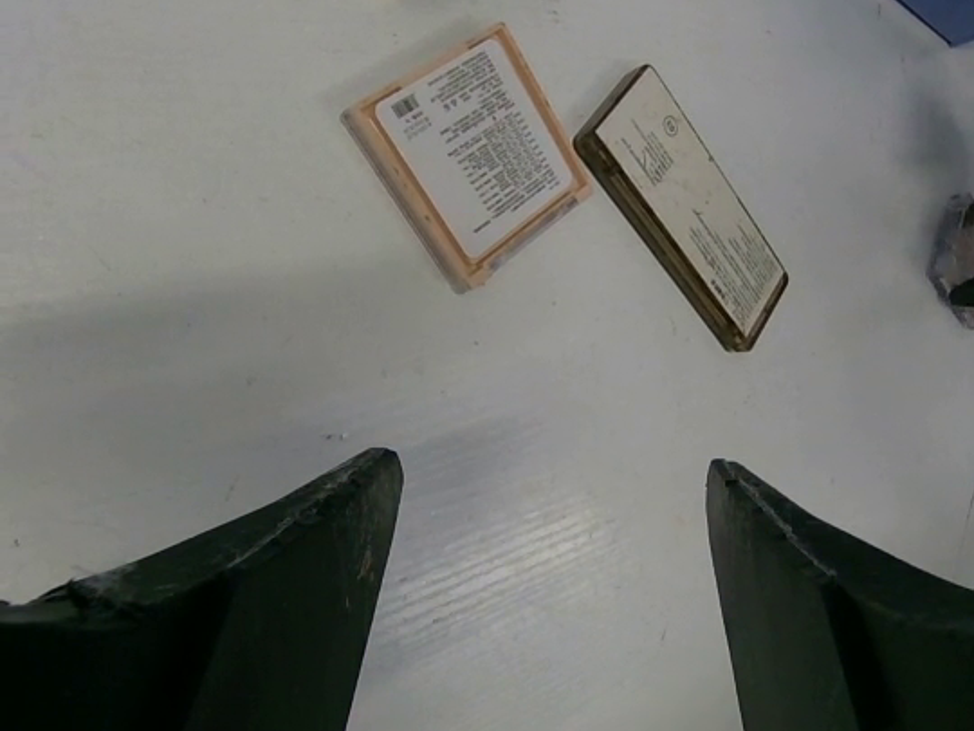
Approaching the long brown palette seen at (682, 206) to sweep it apart from the pink flat palette seen at (469, 152): come at it from the left or right, in camera terms? Answer: Left.
Mirror the photo across its vertical centre line. From the long brown palette seen at (682, 206), which way is the pink flat palette seen at (469, 152) now, left or right? Answer: Right.
